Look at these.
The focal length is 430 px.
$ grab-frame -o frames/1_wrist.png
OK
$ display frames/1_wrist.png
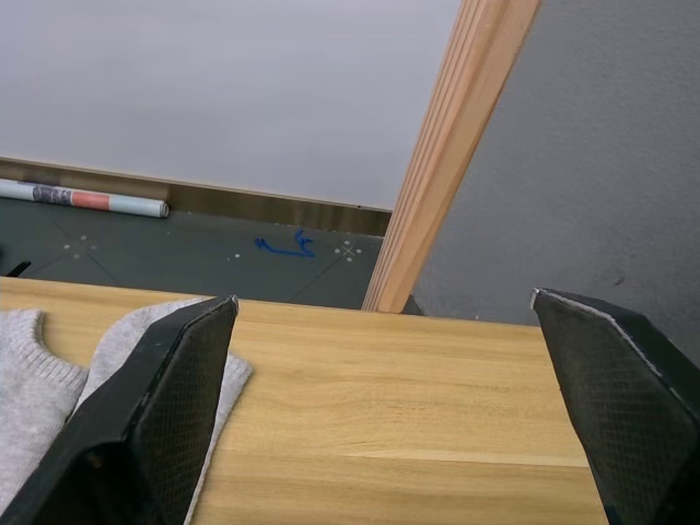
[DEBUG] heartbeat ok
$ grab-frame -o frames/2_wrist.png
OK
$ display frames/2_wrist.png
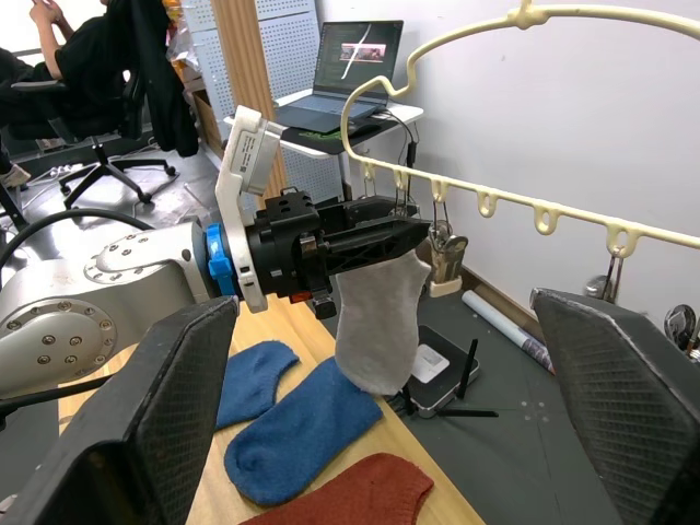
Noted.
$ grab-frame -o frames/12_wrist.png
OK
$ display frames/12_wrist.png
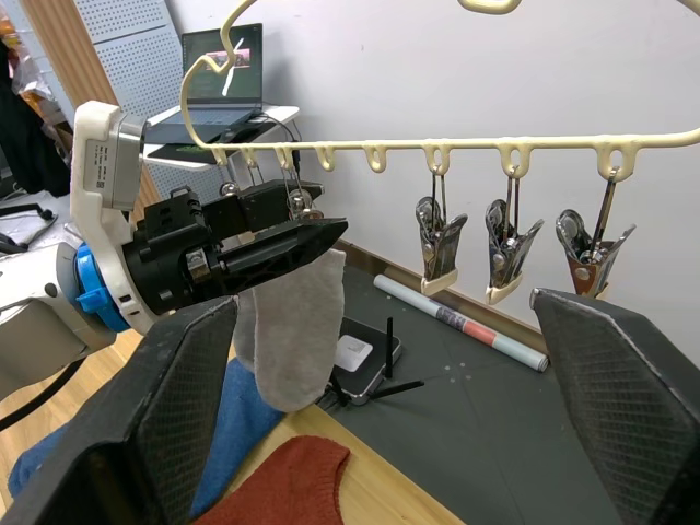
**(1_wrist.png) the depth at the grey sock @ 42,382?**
0.194 m

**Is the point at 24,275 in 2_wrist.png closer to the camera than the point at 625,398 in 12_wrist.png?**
no

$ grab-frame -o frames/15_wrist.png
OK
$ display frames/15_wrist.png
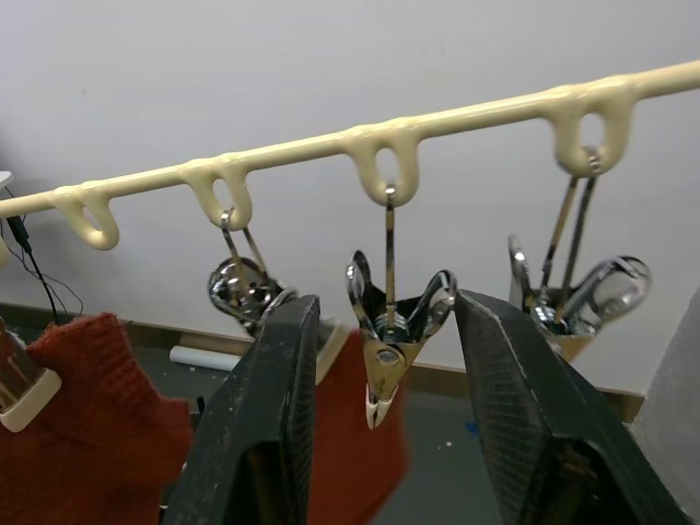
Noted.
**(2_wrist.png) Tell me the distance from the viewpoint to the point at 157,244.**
0.237 m

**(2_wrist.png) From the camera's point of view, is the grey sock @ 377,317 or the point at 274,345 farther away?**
the point at 274,345

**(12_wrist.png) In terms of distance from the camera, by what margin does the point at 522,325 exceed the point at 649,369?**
1.060 m

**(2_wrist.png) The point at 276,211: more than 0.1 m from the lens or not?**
yes

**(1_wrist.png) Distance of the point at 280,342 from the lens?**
0.234 m

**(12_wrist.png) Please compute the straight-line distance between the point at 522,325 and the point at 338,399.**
0.517 m

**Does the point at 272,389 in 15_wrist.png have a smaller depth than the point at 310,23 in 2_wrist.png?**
yes

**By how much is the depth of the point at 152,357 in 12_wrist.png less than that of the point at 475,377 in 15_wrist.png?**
0.020 m

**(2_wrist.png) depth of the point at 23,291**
0.211 m

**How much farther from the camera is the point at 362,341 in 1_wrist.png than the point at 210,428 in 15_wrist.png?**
0.178 m

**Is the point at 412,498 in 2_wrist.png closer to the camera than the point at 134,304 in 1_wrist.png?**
no

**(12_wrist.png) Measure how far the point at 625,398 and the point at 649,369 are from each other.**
0.008 m

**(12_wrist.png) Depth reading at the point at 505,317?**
1.152 m

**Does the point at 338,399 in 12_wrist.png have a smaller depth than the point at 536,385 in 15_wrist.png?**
no

